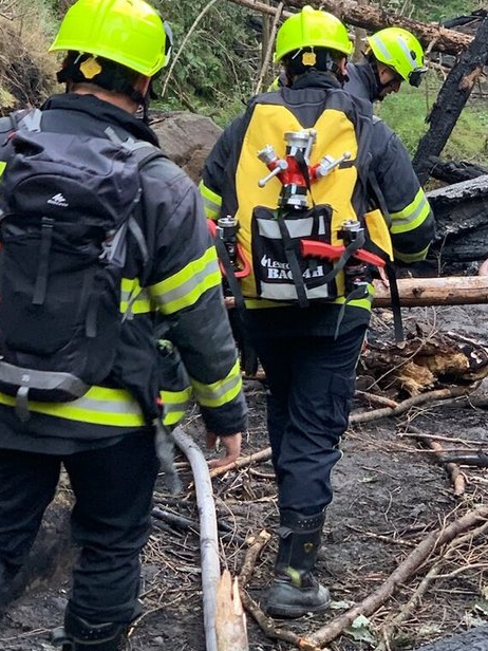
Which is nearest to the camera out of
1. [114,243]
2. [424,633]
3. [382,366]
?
[114,243]

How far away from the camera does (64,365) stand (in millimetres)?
3290

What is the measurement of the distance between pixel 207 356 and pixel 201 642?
1.53 m

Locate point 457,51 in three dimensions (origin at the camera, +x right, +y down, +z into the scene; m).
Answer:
(1.94, -2.48, 10.83)

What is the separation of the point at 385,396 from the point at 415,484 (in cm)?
123

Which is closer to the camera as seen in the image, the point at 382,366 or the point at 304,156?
the point at 304,156

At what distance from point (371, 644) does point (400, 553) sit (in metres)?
0.89

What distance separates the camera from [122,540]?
12.2 ft

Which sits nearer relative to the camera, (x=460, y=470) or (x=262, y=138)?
(x=262, y=138)

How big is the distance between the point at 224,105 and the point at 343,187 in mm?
9867

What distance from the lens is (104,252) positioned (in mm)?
3248

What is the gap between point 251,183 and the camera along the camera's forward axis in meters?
4.92

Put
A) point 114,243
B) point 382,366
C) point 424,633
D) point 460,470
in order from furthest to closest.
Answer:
point 382,366 → point 460,470 → point 424,633 → point 114,243

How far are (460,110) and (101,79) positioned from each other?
7.37 metres

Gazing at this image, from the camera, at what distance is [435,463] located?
6533mm

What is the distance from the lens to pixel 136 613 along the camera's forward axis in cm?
391

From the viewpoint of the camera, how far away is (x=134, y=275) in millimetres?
3389

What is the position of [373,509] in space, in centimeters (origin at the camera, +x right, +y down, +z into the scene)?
(62, 88, 596)

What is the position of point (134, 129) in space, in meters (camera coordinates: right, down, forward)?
(-0.31, -0.56, 3.44)

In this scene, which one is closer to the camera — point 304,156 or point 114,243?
point 114,243

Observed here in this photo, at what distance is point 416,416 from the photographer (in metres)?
7.23

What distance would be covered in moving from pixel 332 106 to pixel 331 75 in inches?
7.7

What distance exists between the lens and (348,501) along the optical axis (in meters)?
6.05
